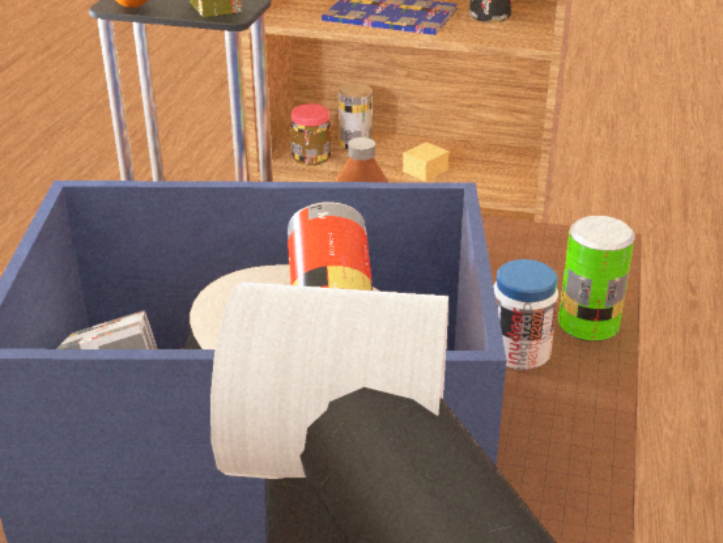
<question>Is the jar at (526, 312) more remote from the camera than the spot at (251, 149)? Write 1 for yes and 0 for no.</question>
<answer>0</answer>
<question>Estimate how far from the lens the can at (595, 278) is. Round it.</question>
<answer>Roughly 1.04 m</answer>
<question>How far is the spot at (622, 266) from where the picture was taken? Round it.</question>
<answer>Roughly 1.04 m</answer>
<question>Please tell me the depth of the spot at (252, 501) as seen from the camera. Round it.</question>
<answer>Roughly 0.79 m</answer>
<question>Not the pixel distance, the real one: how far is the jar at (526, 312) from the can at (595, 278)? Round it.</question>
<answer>Roughly 0.09 m</answer>
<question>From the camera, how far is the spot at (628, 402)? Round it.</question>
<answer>Roughly 1.01 m</answer>
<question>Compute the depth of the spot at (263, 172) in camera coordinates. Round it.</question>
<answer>Roughly 1.20 m</answer>
